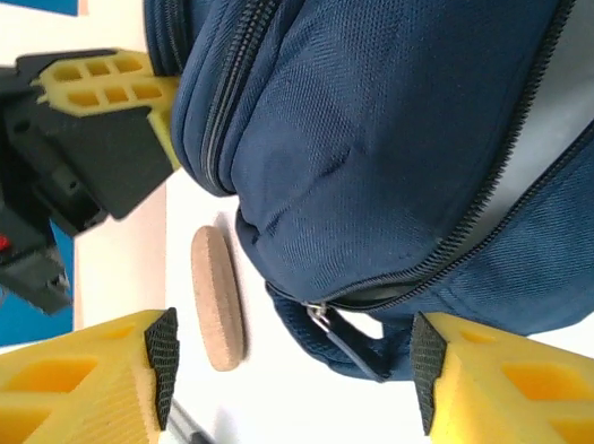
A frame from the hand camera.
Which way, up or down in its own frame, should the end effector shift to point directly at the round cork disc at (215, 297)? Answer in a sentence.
Shift down.
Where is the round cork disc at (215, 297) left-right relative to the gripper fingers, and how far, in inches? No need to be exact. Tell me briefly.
Something like 3 inches left.
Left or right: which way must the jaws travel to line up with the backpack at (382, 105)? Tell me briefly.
Should be right.
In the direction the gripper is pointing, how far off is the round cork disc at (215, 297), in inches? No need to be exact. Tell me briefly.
Approximately 12 inches.
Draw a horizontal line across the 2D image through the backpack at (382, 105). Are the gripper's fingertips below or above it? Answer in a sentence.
In the 2D image, the gripper's fingertips are below the backpack at (382, 105).
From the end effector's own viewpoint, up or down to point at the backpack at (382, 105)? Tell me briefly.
Direction: up.
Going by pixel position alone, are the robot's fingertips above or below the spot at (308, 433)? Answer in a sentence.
The robot's fingertips appear above the spot at (308, 433) in the 2D image.
